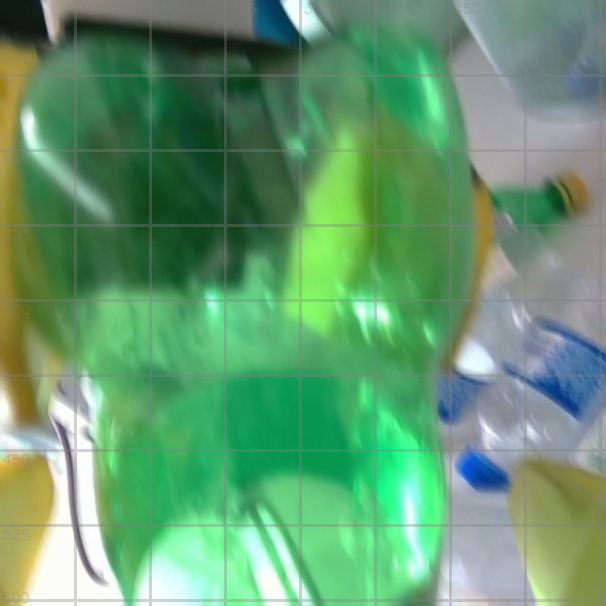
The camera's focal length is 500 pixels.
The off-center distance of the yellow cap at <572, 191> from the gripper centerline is 23 centimeters to the right.
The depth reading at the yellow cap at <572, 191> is 40 centimeters.
